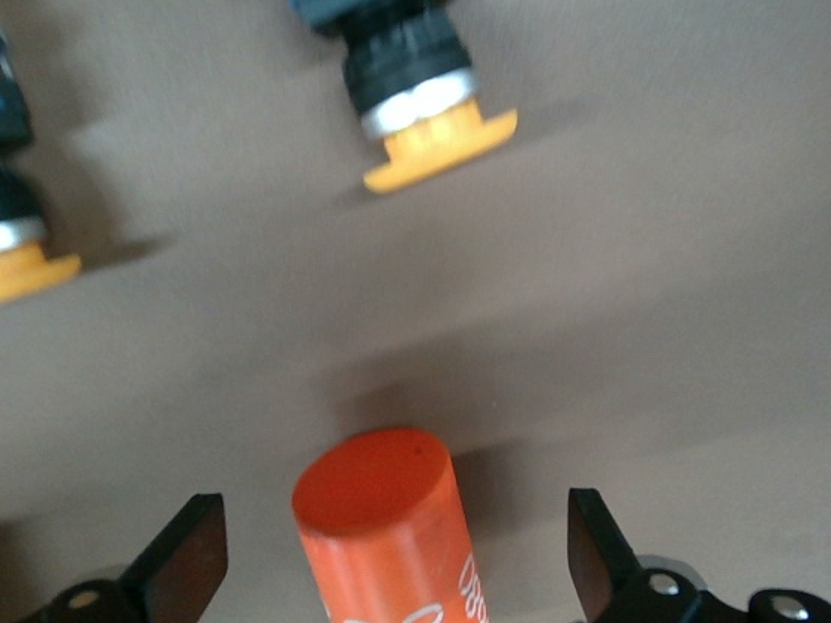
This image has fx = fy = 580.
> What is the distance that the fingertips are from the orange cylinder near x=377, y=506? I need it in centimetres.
1.7
